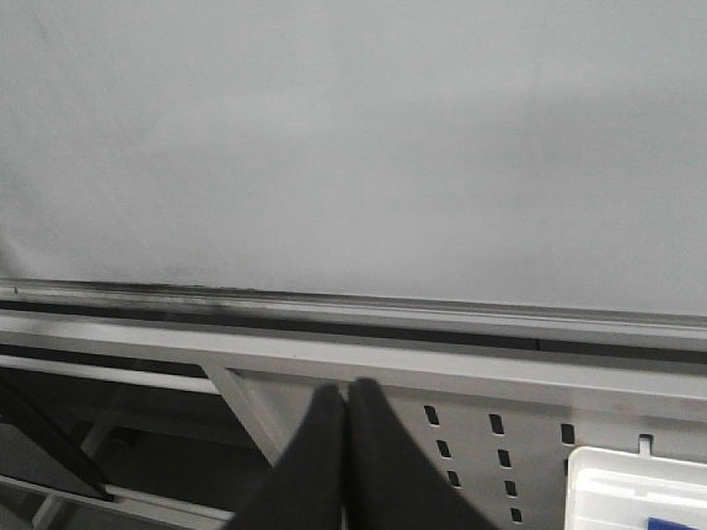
the point at 279,427 vs the point at 417,78 farther - The point at 279,427
the point at 396,224 depth value - 10 inches
sensor-to-point at 689,305 distance - 10 inches
